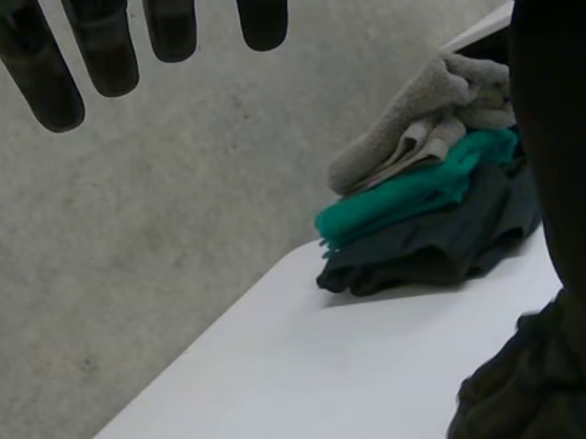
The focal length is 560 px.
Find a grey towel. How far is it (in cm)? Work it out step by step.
Pixel: (460, 93)
Opposite edges: (401, 91), (435, 161)
Span in the image = sqrt((435 - 401)**2 + (161 - 91)**2) = 78 px
Physical span ~ 8.4 cm
Depth = focal length * physical span / span in the image = 560 * 8.4 / 78 = 60.3 cm
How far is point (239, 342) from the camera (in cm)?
72.0
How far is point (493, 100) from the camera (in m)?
0.600
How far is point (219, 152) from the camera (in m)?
0.944
